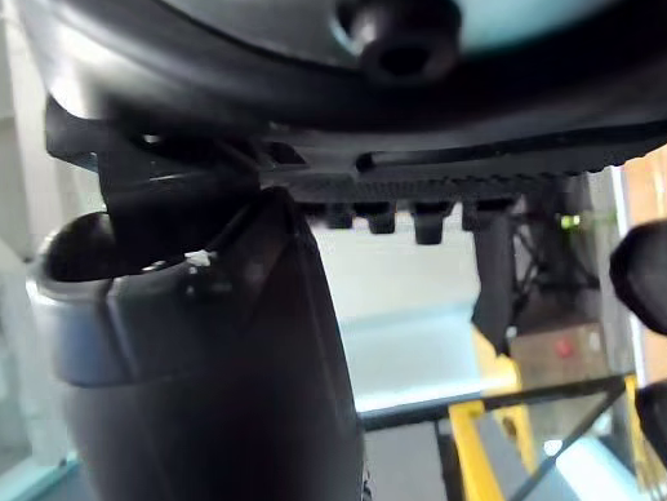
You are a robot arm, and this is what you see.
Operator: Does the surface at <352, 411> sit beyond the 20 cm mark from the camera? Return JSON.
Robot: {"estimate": false}
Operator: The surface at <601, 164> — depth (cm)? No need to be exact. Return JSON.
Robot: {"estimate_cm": 7}
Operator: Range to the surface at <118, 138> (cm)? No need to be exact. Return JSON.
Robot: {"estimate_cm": 6}
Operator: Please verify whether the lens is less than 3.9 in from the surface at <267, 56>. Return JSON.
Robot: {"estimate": true}
